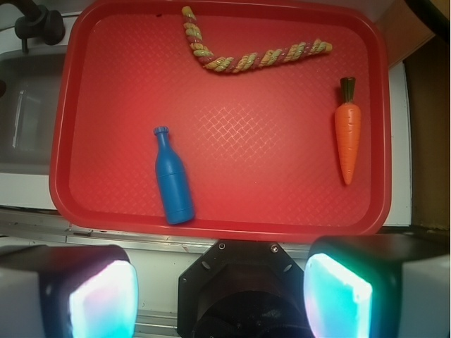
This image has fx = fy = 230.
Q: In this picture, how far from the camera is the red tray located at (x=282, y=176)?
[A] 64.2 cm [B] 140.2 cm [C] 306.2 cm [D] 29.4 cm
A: D
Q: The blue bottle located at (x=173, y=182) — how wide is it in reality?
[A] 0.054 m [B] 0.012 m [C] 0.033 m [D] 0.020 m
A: C
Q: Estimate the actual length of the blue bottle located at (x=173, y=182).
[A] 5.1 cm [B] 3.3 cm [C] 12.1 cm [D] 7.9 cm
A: C
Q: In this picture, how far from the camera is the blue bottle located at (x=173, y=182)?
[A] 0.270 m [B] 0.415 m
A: A
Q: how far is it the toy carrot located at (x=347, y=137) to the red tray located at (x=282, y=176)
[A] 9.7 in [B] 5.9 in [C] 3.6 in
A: C
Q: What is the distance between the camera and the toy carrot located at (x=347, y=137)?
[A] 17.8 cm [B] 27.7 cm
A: B
